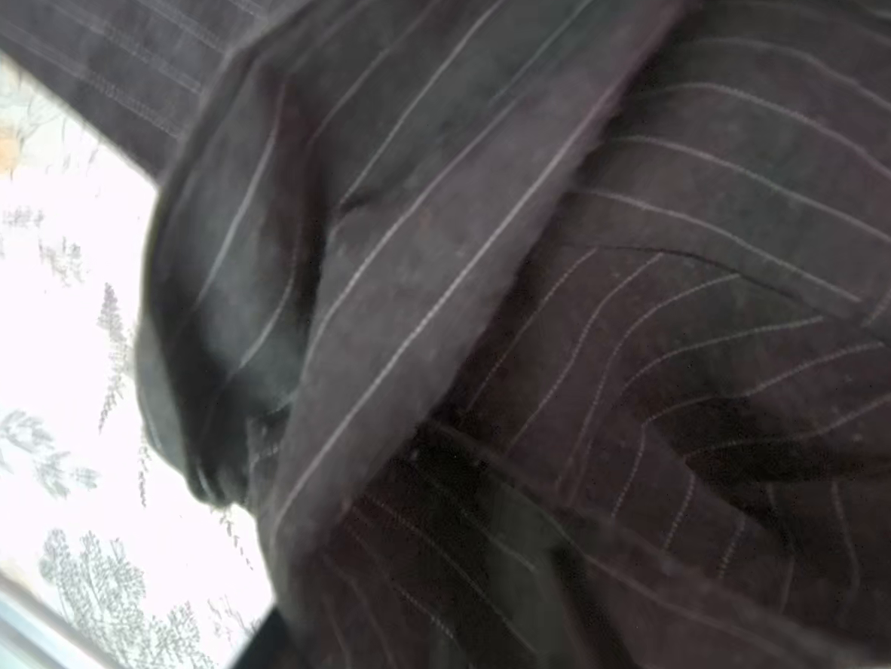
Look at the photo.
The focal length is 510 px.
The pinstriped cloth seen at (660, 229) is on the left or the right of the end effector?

Right

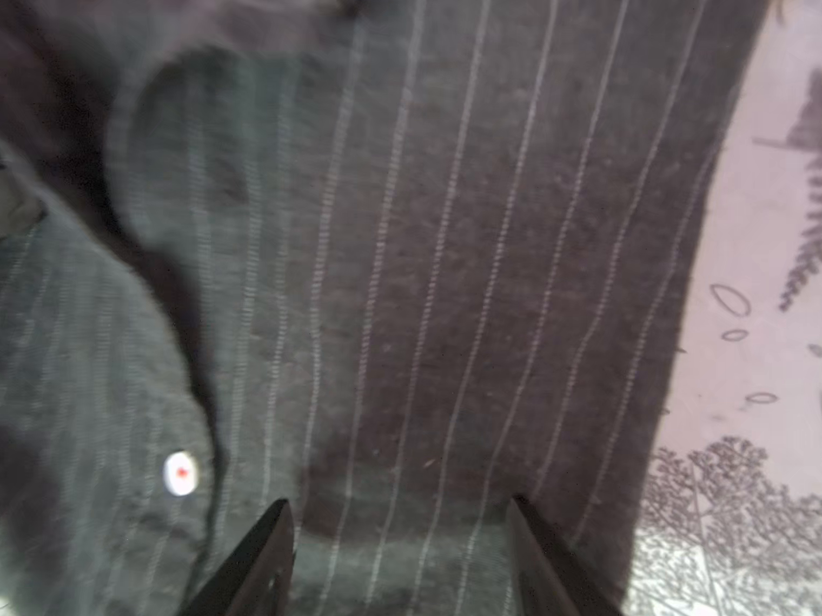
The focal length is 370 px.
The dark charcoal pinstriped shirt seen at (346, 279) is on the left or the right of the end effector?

Left

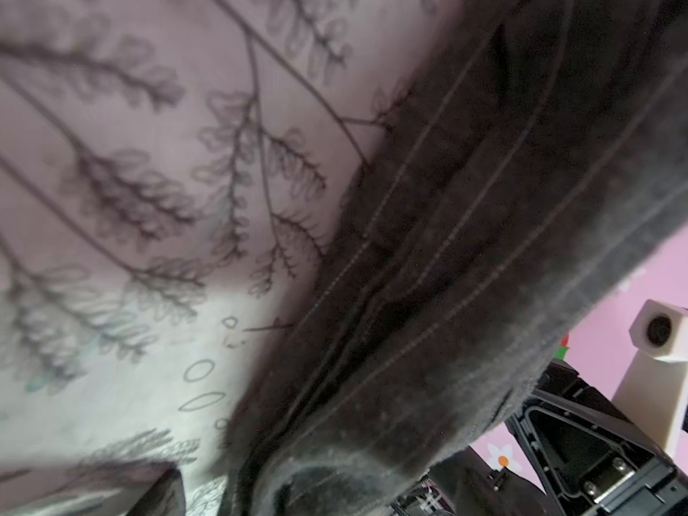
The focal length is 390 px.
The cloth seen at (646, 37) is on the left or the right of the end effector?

Right

